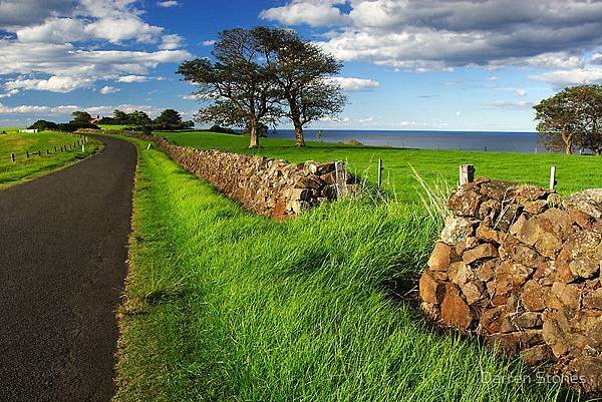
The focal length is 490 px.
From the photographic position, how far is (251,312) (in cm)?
571

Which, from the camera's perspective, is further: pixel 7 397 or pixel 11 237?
pixel 11 237

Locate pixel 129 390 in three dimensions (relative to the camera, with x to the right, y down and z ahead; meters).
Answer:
(-1.66, 1.84, 4.79)

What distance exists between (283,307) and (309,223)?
148 inches

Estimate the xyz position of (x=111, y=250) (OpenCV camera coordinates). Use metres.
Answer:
(-3.97, 1.03, 10.34)

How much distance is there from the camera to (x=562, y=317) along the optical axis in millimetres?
4812

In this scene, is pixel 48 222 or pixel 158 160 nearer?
pixel 48 222

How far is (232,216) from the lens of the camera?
36.8 ft

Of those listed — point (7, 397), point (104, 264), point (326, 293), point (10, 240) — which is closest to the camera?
point (7, 397)

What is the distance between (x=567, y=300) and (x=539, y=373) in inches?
30.0

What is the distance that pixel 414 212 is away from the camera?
8.90 metres

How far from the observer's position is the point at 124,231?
12242mm

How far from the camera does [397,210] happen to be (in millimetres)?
9141

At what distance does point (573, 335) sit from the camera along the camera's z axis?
468 cm

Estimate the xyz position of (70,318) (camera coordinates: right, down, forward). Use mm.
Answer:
(-3098, 1579, 6637)

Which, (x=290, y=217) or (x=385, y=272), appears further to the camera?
(x=290, y=217)

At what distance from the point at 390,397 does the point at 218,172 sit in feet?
58.4

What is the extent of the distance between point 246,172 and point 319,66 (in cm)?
4302

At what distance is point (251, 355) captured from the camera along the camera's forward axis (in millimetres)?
4969

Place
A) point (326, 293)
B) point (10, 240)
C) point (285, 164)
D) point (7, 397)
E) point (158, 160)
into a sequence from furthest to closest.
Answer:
point (158, 160) → point (285, 164) → point (10, 240) → point (326, 293) → point (7, 397)

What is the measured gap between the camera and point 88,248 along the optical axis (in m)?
10.5

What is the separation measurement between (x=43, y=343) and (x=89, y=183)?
1890 centimetres

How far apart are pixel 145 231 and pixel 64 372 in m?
7.08
